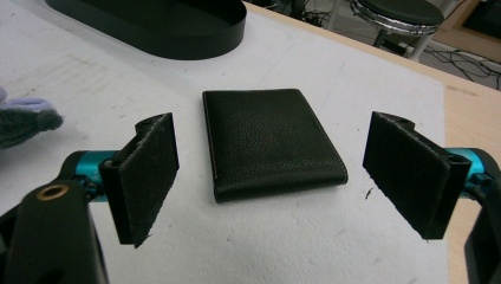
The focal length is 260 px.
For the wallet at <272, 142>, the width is 95 mm.
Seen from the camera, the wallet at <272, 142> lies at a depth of 200 mm.
